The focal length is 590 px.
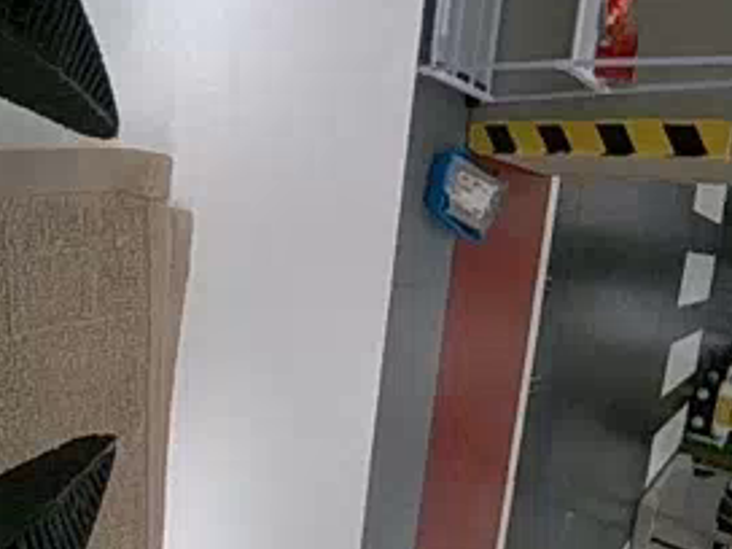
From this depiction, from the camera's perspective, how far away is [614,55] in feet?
5.23

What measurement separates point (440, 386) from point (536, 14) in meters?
1.32

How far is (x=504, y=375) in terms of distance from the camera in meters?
2.67

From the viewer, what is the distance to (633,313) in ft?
14.53

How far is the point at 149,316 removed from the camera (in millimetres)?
261

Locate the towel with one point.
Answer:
(4, 289)

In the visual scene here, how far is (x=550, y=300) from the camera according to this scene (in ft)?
9.82

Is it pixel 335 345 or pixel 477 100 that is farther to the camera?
pixel 477 100

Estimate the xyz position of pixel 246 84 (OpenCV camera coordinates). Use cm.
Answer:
(-6.1, -9.6, 29.3)

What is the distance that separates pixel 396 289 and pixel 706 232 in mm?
5838

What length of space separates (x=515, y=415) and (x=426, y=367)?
3.171 ft

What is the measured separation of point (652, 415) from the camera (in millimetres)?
5577

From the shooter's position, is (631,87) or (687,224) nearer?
(631,87)

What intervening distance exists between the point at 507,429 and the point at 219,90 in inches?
107.89

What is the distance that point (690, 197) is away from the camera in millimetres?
5462

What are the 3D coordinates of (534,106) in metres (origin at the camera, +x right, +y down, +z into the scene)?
(0.537, -0.539, 1.894)

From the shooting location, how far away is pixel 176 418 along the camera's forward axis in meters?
0.29
